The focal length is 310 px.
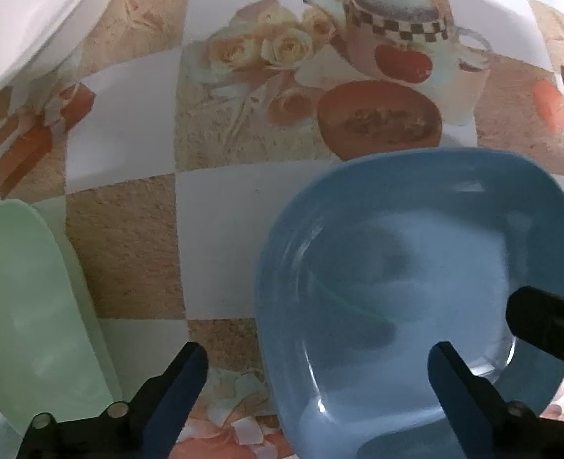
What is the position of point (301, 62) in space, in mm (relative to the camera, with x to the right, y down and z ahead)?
(6, -67, 110)

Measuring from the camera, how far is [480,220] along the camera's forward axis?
0.361 feet

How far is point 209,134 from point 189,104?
0.017 metres

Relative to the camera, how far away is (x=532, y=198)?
0.098 metres

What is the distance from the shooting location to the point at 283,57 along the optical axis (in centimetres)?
11.0

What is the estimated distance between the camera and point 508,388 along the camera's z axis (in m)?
0.105

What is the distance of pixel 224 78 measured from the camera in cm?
11.2

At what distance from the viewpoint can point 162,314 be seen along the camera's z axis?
0.386 feet

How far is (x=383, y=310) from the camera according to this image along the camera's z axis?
0.115 meters

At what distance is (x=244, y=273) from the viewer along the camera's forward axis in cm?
11.5

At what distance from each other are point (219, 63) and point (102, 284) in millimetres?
106

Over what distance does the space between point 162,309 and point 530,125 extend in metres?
0.187

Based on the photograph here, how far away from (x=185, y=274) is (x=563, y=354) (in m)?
0.137

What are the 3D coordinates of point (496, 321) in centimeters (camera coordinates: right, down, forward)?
(9.9, 4.0, 11.1)
